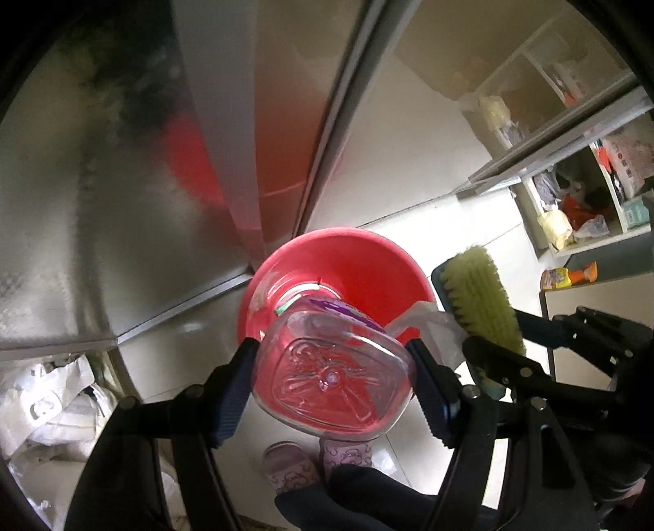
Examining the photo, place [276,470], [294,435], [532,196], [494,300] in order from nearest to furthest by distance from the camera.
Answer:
[494,300] → [276,470] → [294,435] → [532,196]

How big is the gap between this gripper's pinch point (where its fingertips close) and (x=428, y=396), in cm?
6.2

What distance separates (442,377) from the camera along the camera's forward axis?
81 millimetres

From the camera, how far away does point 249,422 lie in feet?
1.33

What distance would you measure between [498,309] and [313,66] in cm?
14.1

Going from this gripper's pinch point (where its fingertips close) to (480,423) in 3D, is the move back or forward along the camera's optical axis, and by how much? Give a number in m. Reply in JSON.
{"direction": "back", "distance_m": 0.076}

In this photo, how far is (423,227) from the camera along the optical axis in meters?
0.55

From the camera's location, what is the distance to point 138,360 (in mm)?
365

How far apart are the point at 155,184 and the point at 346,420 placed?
14.3 centimetres

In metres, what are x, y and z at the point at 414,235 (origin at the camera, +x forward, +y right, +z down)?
(0.543, 0.191, -0.085)

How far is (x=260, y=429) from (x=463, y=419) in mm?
467

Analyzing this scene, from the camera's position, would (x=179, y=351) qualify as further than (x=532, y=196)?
No

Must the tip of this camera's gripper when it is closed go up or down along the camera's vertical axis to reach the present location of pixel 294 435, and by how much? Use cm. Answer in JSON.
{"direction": "down", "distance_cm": 29.1}

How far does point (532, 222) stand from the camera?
628mm

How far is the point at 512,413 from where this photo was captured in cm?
5.7

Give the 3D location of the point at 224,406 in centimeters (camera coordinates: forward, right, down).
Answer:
(7.2, -3.7, 4.6)

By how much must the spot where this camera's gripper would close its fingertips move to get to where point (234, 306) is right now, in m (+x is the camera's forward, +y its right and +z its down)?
(0.302, -0.177, 0.027)

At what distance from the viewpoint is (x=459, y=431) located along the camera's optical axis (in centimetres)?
6.1

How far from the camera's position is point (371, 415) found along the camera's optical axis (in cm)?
9.8

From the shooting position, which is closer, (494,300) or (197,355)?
(494,300)

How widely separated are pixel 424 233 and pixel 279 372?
53.1cm

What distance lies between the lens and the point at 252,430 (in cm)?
40.4

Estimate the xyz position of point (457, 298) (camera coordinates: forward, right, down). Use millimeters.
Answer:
(120, 67, 13)

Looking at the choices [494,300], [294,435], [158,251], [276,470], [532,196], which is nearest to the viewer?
[494,300]

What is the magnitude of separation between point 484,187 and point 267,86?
0.61 meters

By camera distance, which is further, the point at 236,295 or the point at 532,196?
the point at 532,196

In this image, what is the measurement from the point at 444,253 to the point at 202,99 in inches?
23.10
